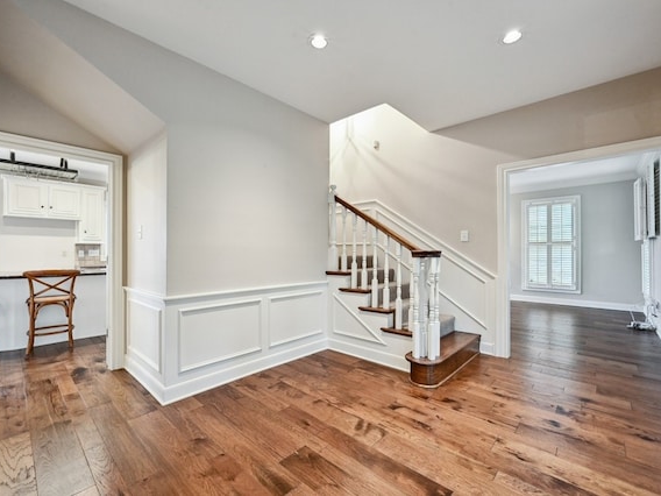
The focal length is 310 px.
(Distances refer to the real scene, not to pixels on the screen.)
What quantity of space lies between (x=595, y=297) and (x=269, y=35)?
7304 millimetres

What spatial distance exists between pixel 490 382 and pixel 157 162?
10.9 ft

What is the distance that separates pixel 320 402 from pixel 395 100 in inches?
112

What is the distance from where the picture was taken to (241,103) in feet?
9.29

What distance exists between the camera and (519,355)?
3386 millimetres

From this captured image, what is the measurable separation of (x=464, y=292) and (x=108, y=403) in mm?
3486

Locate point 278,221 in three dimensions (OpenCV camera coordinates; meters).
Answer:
(-0.52, -0.26, 3.15)

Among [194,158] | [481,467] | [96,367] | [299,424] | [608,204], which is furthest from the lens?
[608,204]

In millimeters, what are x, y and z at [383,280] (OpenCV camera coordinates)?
(642, 391, 3852)

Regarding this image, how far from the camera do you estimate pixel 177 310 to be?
95.4 inches

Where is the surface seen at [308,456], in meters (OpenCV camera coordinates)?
(-0.12, 1.15, 1.73)

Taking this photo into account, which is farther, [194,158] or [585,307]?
[585,307]

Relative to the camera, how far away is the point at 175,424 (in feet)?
6.75

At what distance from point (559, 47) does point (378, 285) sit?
8.23 ft

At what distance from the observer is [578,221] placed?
20.8ft

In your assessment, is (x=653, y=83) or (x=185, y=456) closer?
(x=185, y=456)

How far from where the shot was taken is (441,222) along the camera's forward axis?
149 inches

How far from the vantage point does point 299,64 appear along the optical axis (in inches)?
101

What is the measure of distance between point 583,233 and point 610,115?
14.8 feet

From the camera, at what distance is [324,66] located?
102 inches

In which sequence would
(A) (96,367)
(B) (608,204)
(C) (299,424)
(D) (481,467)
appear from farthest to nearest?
(B) (608,204) > (A) (96,367) > (C) (299,424) > (D) (481,467)

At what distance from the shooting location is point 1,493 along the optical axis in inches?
57.6

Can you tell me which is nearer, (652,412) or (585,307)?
(652,412)
